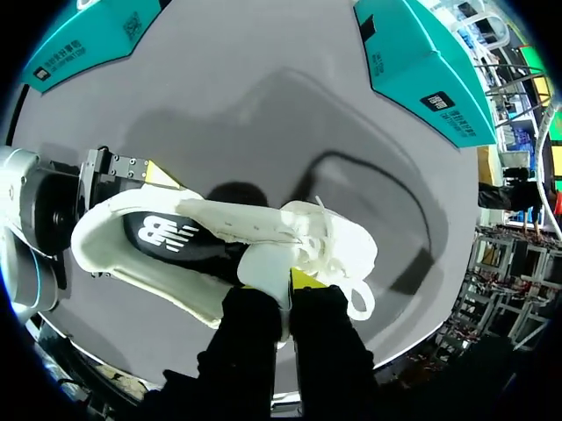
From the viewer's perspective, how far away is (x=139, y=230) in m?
0.134

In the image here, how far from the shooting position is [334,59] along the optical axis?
22.3 centimetres

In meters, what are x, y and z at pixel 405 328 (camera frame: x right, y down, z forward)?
(0.301, 0.318, 0.311)

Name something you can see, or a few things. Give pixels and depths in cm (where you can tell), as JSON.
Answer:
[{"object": "black insole", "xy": [170, 234], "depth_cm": 14.3}, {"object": "white tongue", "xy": [263, 264]}]

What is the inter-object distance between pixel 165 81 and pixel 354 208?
30.8cm

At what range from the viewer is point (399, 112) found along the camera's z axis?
260 mm

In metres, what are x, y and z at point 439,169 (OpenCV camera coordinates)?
(0.337, -0.070, 0.299)

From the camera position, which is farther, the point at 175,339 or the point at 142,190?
the point at 175,339

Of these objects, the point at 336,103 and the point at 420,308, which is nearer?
the point at 336,103

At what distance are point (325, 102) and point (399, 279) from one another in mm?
328

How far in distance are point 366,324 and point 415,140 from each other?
1.170 ft

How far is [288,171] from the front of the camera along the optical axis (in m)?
0.214

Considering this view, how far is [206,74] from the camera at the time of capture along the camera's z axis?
0.593 feet

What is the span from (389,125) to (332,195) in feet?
0.534

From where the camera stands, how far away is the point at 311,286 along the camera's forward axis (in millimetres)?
96

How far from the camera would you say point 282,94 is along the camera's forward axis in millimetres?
207

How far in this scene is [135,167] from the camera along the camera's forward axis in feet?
0.427

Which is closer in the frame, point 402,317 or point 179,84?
point 179,84
